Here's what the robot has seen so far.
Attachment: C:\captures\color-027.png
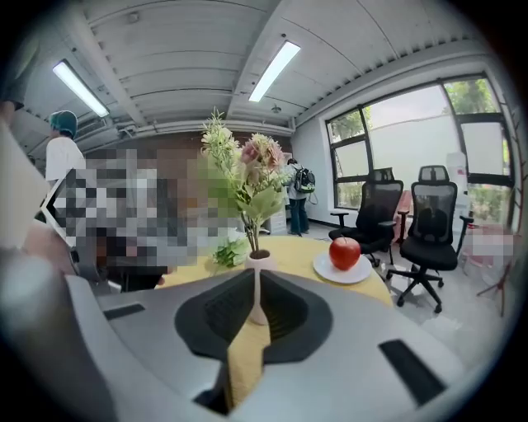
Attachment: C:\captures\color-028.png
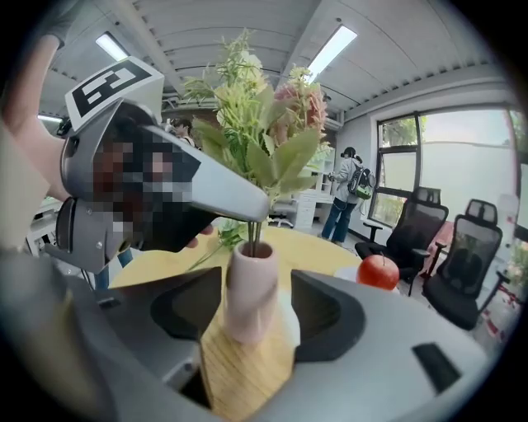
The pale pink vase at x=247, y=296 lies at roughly 0.10 metres from the camera.
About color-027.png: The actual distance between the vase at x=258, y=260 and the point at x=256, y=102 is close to 3.12 metres.
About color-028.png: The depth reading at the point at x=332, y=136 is 2.75 metres.
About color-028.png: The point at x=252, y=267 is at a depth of 0.09 metres.
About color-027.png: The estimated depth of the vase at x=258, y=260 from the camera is 0.16 metres.
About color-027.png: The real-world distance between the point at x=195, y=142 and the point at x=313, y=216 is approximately 3.41 metres.
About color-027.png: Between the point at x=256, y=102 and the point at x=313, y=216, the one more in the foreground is the point at x=256, y=102.
